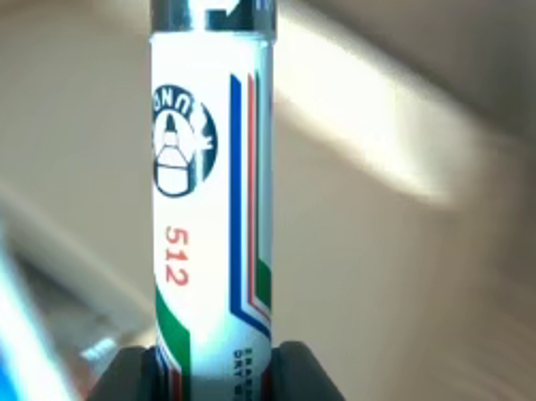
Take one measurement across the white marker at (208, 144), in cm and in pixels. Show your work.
Actual size: about 1.3 cm
Opposite edges: (153, 144), (270, 145)
Size in the image = sqrt((270 - 153)^2 + (145 - 144)^2) = 117 px
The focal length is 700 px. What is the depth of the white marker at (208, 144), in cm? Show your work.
Depth = focal length * actual size / size in the image = 700 * 1.3 / 117 = 7.8 cm
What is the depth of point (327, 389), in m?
0.078
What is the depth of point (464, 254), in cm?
29.0
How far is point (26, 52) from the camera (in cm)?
32.4
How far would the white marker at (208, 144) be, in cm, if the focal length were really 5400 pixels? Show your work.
Depth = focal length * actual size / size in the image = 5400 * 1.3 / 117 = 60.0 cm
